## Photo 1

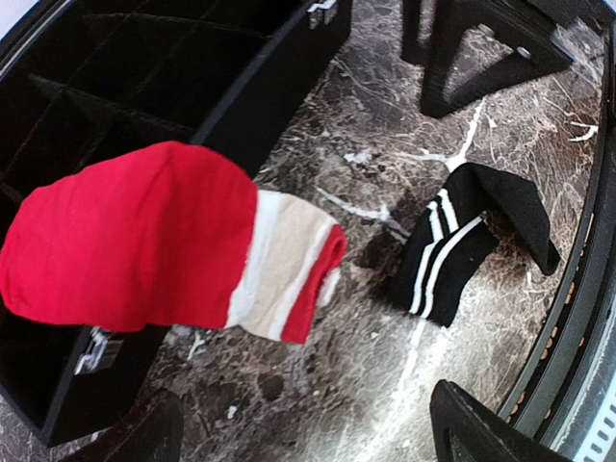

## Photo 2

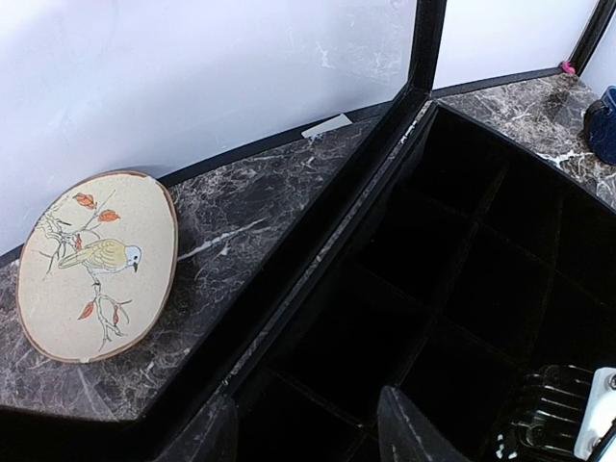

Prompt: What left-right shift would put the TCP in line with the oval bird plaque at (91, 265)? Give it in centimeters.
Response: left 20.6

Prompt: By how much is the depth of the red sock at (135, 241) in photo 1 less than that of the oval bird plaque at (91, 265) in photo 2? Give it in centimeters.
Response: 16.5

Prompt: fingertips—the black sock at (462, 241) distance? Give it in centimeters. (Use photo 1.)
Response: 14.6

